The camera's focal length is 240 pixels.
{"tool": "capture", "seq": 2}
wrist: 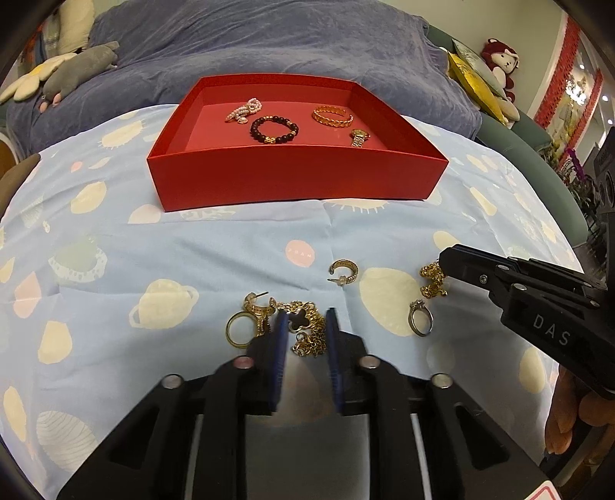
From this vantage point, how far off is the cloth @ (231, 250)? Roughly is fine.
Roughly 139 mm.

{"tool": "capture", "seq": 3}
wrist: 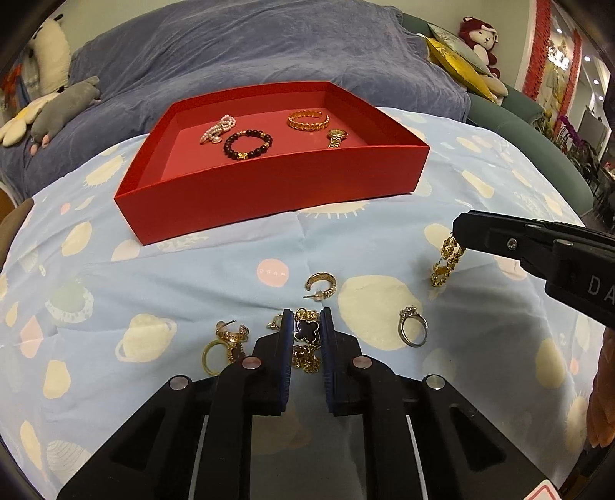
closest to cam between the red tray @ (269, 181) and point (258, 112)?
The red tray @ (269, 181).

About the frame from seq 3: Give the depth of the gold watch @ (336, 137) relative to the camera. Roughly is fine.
Roughly 249 mm.

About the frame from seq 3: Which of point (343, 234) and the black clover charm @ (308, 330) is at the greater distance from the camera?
Point (343, 234).

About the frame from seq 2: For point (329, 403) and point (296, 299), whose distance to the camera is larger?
Point (296, 299).

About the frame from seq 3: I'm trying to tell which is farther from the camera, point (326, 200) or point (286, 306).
Point (326, 200).

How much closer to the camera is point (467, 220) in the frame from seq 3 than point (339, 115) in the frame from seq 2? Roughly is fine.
202 mm.

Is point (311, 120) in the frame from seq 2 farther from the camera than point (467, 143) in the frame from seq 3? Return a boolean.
False

